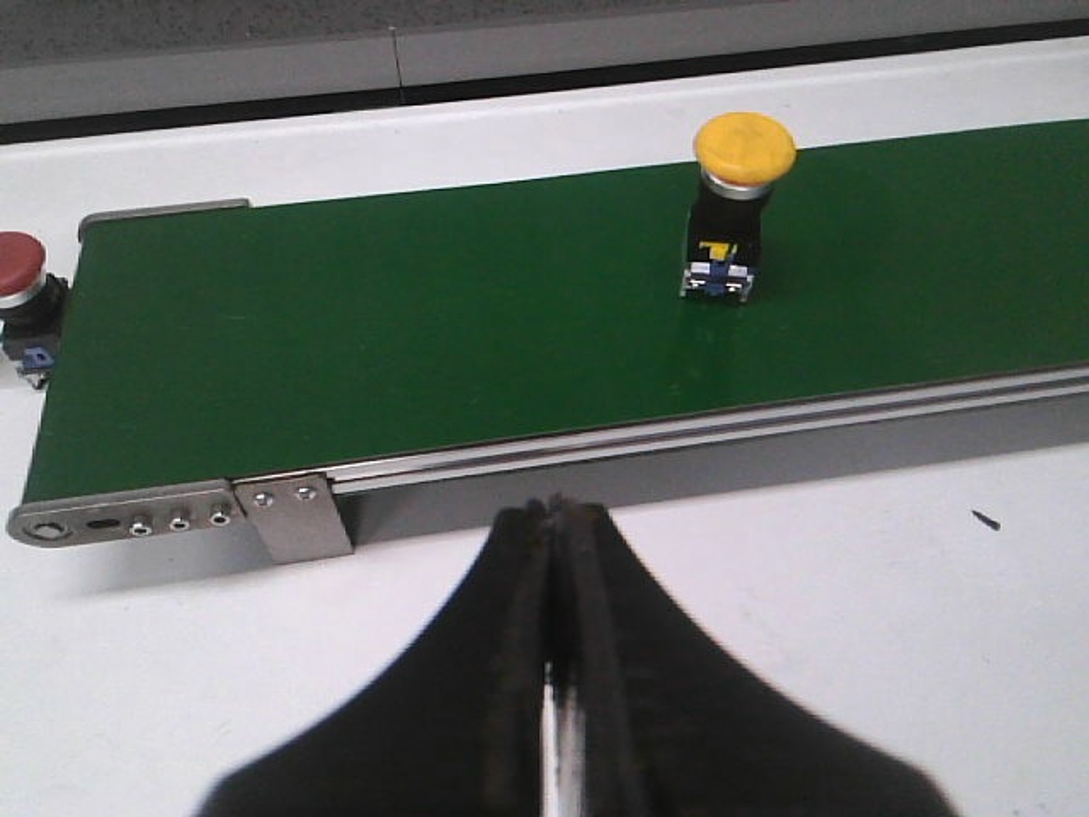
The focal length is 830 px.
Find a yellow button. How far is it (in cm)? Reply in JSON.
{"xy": [742, 148], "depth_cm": 31.0}
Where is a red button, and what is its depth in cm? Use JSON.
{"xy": [21, 251], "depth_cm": 37.5}
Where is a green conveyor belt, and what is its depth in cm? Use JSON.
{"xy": [319, 332], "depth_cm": 35.7}
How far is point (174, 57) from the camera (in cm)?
51.0
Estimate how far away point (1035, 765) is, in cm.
32.2
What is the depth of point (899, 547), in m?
0.376
